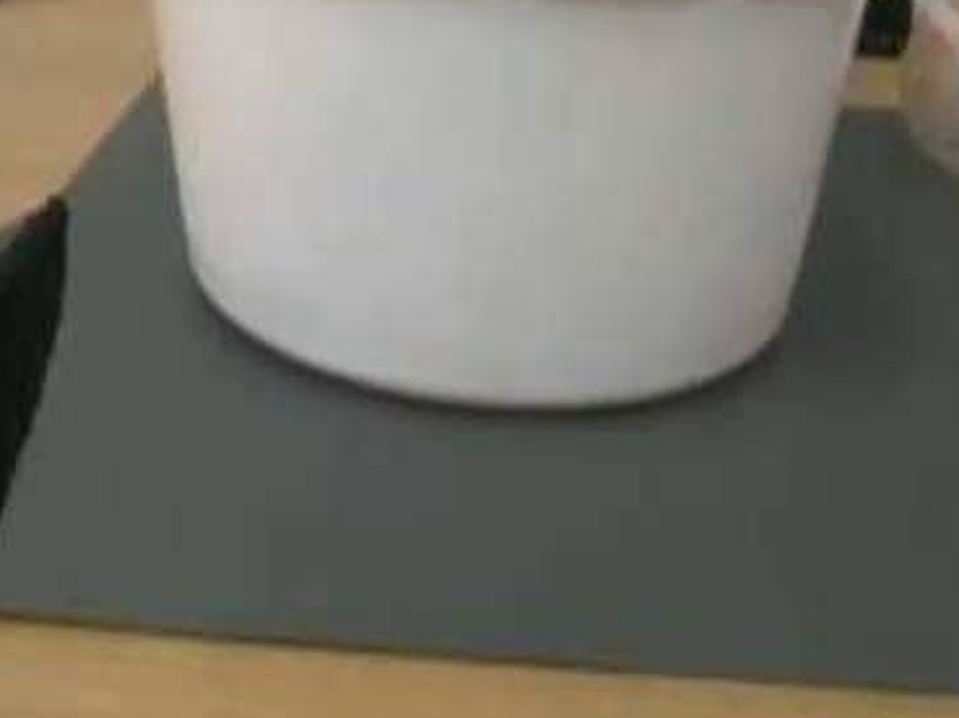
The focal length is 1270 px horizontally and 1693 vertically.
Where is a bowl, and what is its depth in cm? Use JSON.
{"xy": [497, 107], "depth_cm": 30.6}
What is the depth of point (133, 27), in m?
0.683
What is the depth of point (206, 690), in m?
0.259
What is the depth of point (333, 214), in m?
0.324
